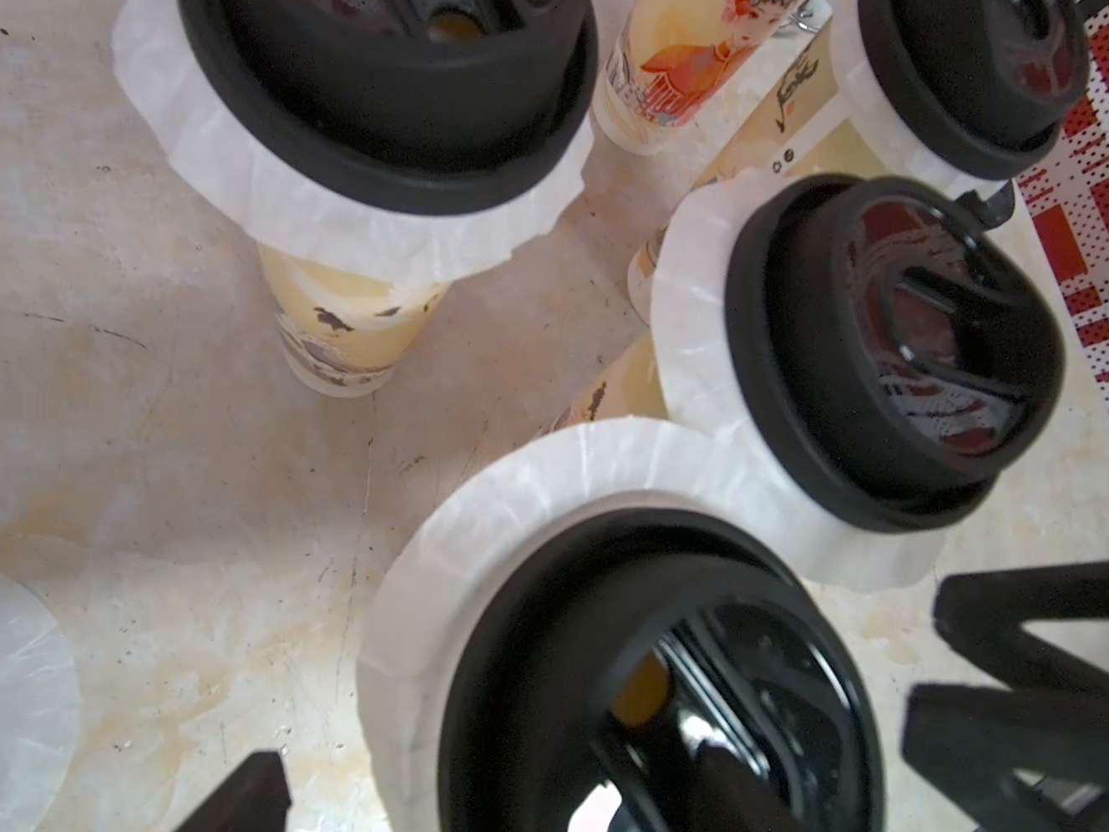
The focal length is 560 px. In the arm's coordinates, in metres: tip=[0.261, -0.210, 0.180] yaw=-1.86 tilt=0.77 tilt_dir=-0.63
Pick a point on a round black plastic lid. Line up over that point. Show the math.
Round black plastic lid: pixel (650, 585)
Where the gripper would land: (483, 778)
Gap right in the picture ≈ 0.025 m
Gap up in the picture ≈ 0.029 m
Picture right, in the arm's axes = (cos(yaw), sin(yaw)) = (cos(-1.86), sin(-1.86)) = (-0.285, -0.958)
Picture up, in the arm's axes = (-sin(yaw), cos(yaw)) = (0.958, -0.285)
Move = gap right × picture right + gap up × picture up = 0.025 × (-0.285, -0.958) + 0.029 × (0.958, -0.285) = (0.021, -0.032) m
New position = tip + move = (0.261, -0.210) + (0.021, -0.032) = (0.282, -0.242) m
Length of the move = √(0.021² + (-0.032)²) = 0.038 m
Lined up before moving (within 0.02 m)? 0.038 ≥ 0.02, so no
